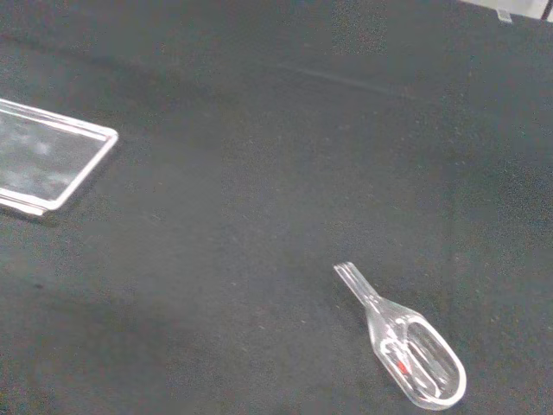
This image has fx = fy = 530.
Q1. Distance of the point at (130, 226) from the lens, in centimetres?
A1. ~36.2cm.

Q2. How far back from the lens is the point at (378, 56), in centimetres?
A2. ~61.0cm.

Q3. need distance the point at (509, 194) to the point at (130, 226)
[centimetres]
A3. ~31.4cm.

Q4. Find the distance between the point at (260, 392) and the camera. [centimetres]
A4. ~28.9cm.

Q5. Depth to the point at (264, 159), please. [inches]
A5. ~17.2in.

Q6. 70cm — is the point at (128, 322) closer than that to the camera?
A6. Yep.

